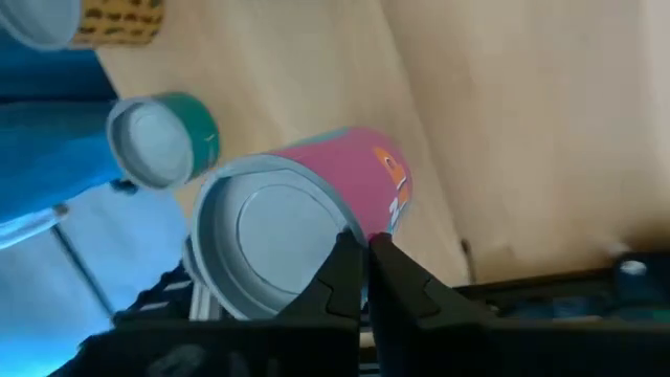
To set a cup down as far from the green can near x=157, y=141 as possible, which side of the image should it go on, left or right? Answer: right
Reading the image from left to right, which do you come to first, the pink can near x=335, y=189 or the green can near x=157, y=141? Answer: the green can
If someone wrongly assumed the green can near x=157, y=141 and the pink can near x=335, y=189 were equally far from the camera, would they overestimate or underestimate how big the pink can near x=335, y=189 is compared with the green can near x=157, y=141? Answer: overestimate
